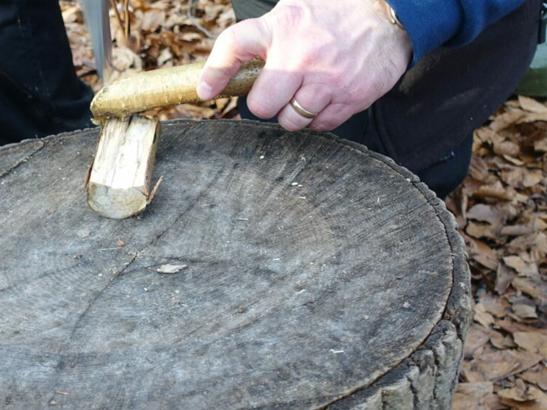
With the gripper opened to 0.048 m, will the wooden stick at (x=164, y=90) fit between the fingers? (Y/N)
Y
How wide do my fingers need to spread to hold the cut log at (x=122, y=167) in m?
around 0.040 m
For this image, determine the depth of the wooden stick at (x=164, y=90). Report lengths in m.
around 0.832 m
